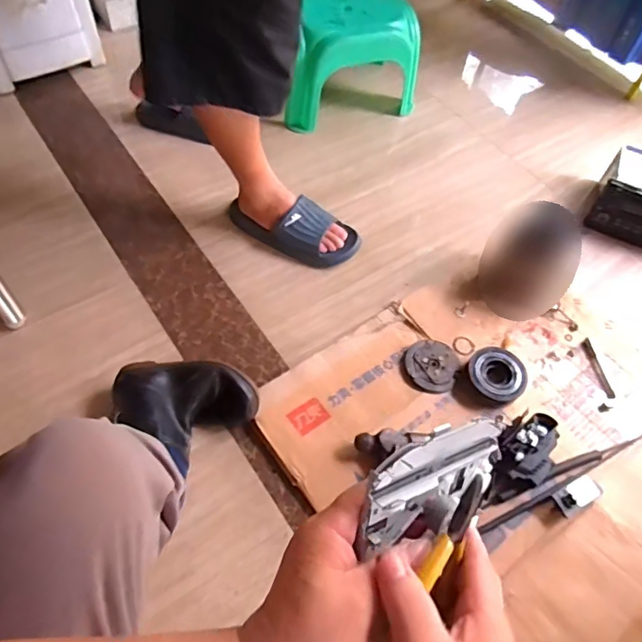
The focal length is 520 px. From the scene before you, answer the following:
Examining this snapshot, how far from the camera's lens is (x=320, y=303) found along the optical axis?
3.405 feet

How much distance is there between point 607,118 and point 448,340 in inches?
38.67

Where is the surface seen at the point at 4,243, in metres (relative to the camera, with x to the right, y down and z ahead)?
(-0.617, -0.152, 1.009)

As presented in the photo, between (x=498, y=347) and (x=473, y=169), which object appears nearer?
(x=498, y=347)

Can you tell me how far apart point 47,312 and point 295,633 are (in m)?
0.87

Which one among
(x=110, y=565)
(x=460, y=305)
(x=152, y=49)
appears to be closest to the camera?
(x=110, y=565)

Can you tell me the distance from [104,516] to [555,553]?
697 millimetres

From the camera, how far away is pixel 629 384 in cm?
96.9

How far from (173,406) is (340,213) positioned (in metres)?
0.60

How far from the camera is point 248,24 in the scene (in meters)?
0.71

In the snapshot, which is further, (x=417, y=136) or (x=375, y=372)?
(x=417, y=136)

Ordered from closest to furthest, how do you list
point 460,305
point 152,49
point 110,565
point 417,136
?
point 110,565 < point 152,49 < point 460,305 < point 417,136

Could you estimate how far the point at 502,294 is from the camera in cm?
105.4

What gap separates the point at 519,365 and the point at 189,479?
23.68 inches

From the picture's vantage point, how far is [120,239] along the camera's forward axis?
111.1 cm

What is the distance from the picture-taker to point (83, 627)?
33.5 centimetres

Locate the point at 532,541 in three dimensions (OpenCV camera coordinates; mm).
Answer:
(324, 337, 790)

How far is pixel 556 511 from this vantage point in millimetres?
811

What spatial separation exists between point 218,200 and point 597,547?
988 mm

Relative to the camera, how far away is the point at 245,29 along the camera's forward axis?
0.72 metres

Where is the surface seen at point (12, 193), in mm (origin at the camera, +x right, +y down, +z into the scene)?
(-659, -273, 1105)

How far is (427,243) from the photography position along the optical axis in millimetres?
1159

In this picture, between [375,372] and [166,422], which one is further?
[375,372]
